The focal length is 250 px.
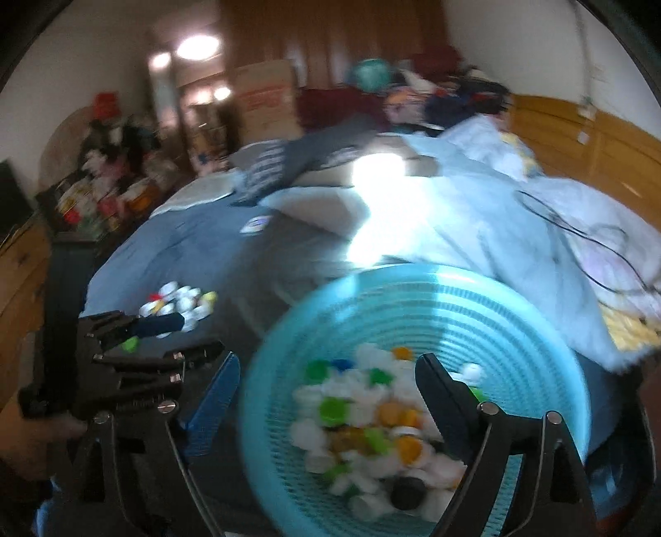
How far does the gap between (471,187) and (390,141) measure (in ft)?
1.513

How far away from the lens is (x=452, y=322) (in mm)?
328

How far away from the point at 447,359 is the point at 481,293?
10.5 cm

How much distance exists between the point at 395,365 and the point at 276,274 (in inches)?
12.58

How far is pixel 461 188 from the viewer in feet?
1.878

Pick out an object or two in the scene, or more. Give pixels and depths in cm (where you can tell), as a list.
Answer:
- pale blue quilt (495, 215): 45.3 cm
- cluttered shelf (107, 182)
- cardboard box (264, 99): 137.7 cm
- wooden headboard (578, 136)
- turquoise plastic basket (413, 289): 33.2 cm

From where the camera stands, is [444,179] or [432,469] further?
[444,179]

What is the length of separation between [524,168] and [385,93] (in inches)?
46.81

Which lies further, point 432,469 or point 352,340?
point 352,340

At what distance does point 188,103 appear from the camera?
2.048 meters

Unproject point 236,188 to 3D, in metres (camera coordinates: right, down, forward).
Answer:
(-0.382, -0.415, 0.984)

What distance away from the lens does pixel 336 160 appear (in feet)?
2.961

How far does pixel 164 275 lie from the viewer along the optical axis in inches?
21.73

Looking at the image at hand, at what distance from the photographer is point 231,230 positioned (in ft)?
2.320

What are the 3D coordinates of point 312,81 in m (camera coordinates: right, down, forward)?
(-0.111, -1.651, 1.568)

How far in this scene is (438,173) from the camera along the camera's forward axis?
76.6 cm

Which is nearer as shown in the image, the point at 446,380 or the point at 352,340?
the point at 446,380

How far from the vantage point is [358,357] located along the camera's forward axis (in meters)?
0.331
